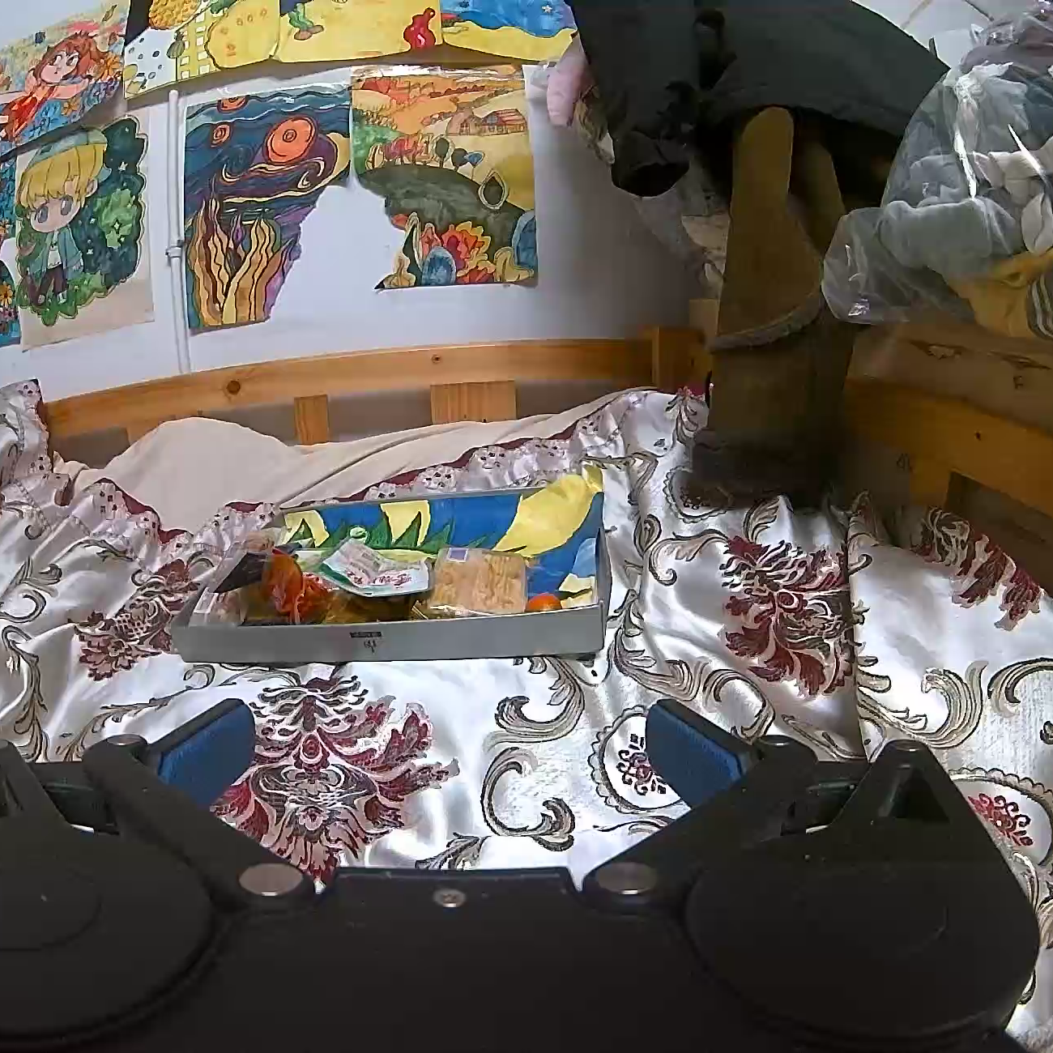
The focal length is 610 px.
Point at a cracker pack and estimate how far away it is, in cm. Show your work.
Position in the image: (484, 580)
Edges: (432, 581), (525, 583)
Apparent size = sqrt((525 - 432)**2 + (583 - 581)**2) = 93 px
Physical size ~ 7.1 cm
Distance = focal length * physical size / apparent size = 610 * 7.1 / 93 = 46.6 cm
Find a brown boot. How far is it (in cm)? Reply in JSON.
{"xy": [768, 325], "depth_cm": 41.1}
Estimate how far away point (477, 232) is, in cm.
78.8
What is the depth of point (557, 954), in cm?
4.7
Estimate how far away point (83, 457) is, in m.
0.79
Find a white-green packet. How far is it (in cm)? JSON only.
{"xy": [375, 577], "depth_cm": 48.3}
